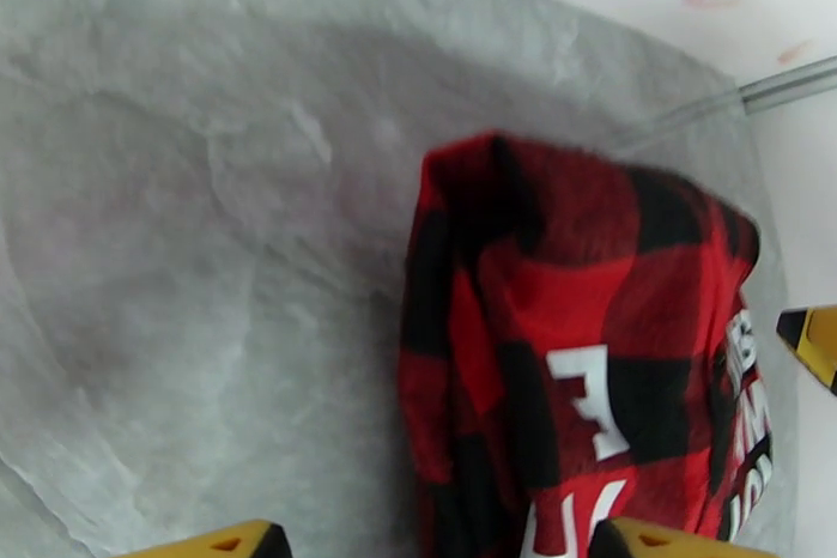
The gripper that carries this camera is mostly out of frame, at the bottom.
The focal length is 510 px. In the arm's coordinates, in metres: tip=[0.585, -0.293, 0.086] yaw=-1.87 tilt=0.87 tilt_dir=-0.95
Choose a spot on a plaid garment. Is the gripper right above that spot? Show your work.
Plaid garment: at (580, 386)
Spot straight below the gripper: (315, 482)
Gap right in the picture ≈ 0.055 m
Gap up in the picture ≈ 0.031 m
Picture right, in the arm's axes = (cos(yaw), sin(yaw)) = (cos(-1.87), sin(-1.87)) = (-0.295, -0.956)
Picture up, in the arm's axes = (-sin(yaw), cos(yaw)) = (0.956, -0.295)
Move = gap right × picture right + gap up × picture up = 0.055 × (-0.295, -0.956) + 0.031 × (0.956, -0.295) = (0.013, -0.062) m
Target = tip + move = (0.585, -0.293) + (0.013, -0.062) = (0.598, -0.355) m
Length of the move = √(0.013² + (-0.062)²) = 0.063 m
Lined up (within 0.02 m)? 0.063 ≥ 0.02, so no
